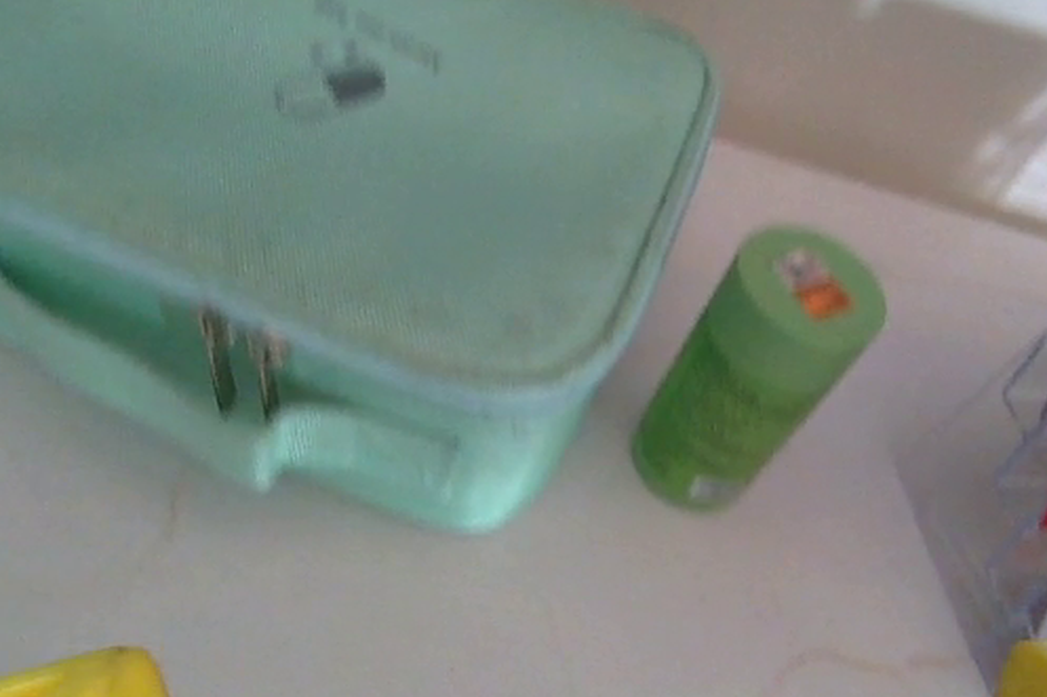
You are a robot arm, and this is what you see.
> Sliding a ruler held flat across the picture from its top edge downward, which of the mint-green pouch or the bottle near x=797, y=308 does the ruler reach first?
the mint-green pouch
> To place a cup beside the mint-green pouch on the side away from the bottle near x=797, y=308, should it go right or left of the mint-green pouch in the image?
left
> From the camera's view, would pushing the mint-green pouch on its right side make it slide toward the bottle near x=797, y=308?
no
> In image coordinates where y increases downward, which object has the bigger y value: the mint-green pouch or the bottle near x=797, y=308?
the bottle
